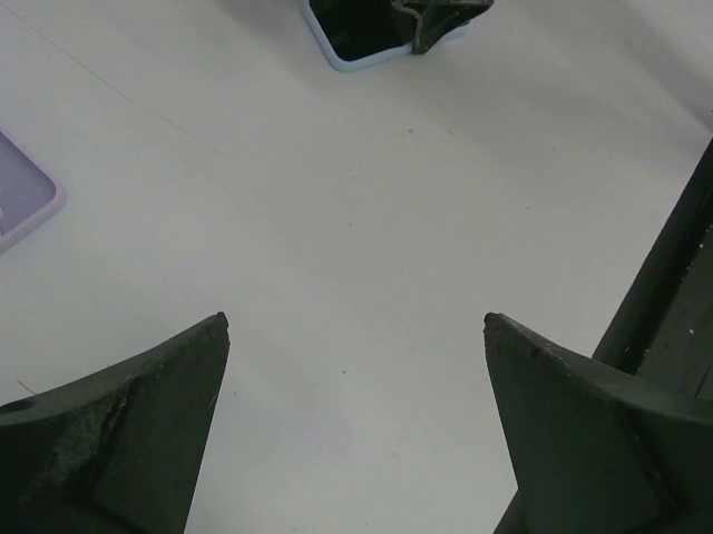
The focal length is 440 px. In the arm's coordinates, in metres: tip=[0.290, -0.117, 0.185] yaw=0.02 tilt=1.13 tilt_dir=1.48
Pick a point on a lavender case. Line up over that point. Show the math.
Lavender case: at (30, 197)
Spot straight below the gripper: (304, 350)
Offset right in the image ≈ -0.189 m
Offset up in the image ≈ 0.101 m
Image right, in the arm's axes = (cos(yaw), sin(yaw)) = (cos(0.02), sin(0.02)) = (1.000, 0.020)
Image up, in the arm's axes = (-sin(yaw), cos(yaw)) = (-0.020, 1.000)
Move = offset right × image right + offset up × image up = -0.189 × (1.000, 0.020) + 0.101 × (-0.020, 1.000) = (-0.191, 0.097) m
Target = tip + move = (0.290, -0.117) + (-0.191, 0.097) = (0.099, -0.020) m
Length of the move = √((-0.191)² + 0.097²) = 0.214 m
Lined up before moving (within 0.02 m)? 0.214 ≥ 0.02, so no
